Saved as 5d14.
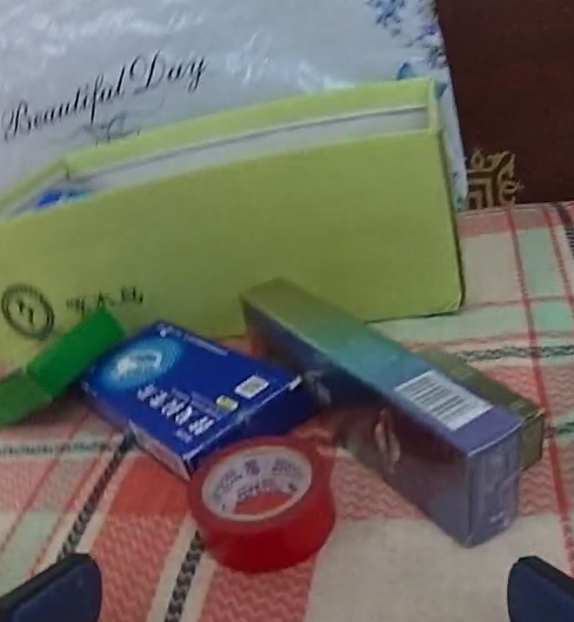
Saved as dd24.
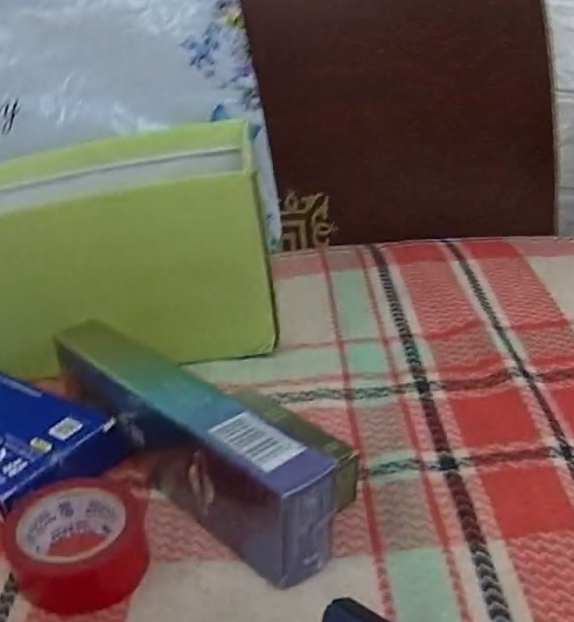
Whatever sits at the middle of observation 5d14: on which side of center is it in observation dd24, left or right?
left
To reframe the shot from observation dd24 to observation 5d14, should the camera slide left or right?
left
